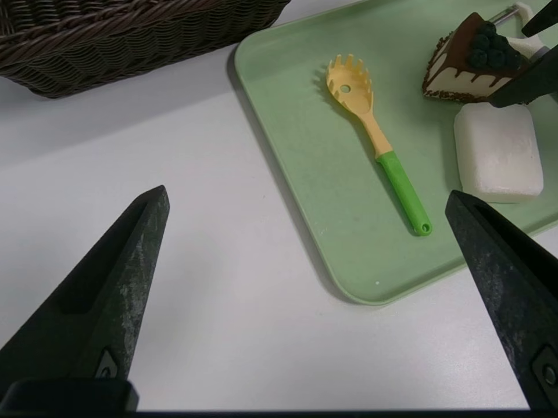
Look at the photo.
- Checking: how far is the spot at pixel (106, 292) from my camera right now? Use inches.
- Roughly 3.1 in.
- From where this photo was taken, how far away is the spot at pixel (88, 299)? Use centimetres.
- Roughly 7.6 cm.
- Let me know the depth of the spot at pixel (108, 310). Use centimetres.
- Roughly 7.6 cm.
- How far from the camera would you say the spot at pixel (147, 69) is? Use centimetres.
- Roughly 33.8 cm.
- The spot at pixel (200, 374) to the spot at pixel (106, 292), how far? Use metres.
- Roughly 0.220 m.
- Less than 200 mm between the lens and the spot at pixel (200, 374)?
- Nope.
